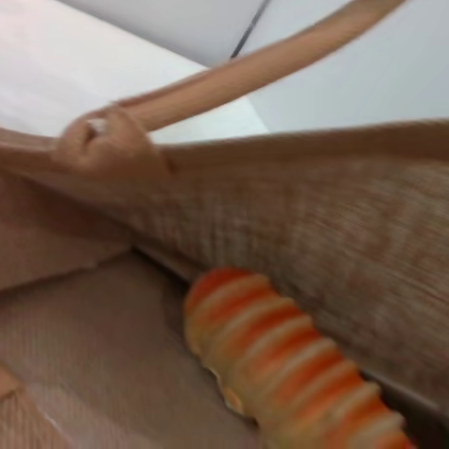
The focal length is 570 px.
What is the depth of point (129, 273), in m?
0.30
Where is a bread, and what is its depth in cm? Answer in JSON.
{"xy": [290, 365], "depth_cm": 25.6}
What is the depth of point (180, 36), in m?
0.77
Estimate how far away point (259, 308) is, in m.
0.27
